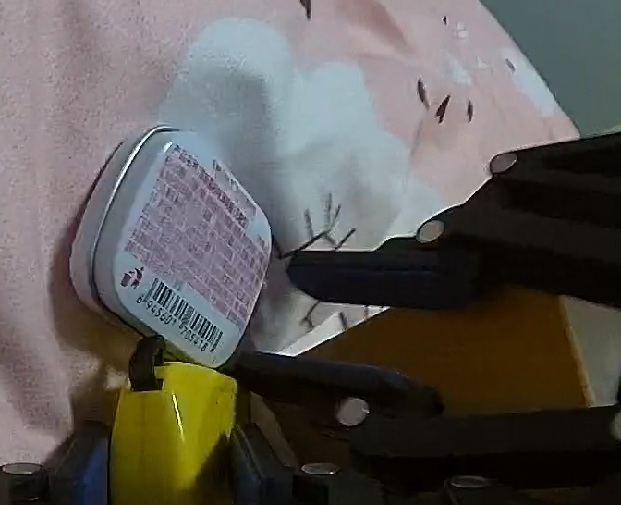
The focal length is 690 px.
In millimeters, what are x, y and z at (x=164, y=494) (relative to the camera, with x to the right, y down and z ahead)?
(-27, 47, 126)

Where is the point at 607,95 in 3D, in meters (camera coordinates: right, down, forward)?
(1.206, -0.616, 2.528)

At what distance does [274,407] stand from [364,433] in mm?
33

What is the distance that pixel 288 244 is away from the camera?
0.204 metres

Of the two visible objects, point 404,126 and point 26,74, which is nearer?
point 26,74

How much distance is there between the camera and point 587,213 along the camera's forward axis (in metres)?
0.159

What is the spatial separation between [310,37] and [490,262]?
96 mm

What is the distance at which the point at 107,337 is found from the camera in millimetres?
150

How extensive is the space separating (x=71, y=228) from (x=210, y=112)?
47 mm

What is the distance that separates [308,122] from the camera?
20.1cm

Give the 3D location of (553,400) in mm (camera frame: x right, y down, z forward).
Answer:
(62, 36, 164)

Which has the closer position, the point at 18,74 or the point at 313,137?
the point at 18,74

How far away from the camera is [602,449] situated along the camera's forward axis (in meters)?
0.116

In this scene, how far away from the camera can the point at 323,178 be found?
210mm

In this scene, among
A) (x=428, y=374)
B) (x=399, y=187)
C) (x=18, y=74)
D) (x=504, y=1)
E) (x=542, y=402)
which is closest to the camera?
(x=18, y=74)

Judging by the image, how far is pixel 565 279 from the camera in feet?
0.501

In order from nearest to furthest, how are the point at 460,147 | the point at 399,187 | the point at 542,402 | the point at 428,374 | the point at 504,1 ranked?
the point at 542,402
the point at 428,374
the point at 399,187
the point at 460,147
the point at 504,1

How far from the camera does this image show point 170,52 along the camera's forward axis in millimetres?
157

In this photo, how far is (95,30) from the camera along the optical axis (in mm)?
143

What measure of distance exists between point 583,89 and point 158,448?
270.2 centimetres

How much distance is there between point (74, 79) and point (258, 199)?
6.4 cm

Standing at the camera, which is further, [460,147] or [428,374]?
[460,147]

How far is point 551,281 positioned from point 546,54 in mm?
2475
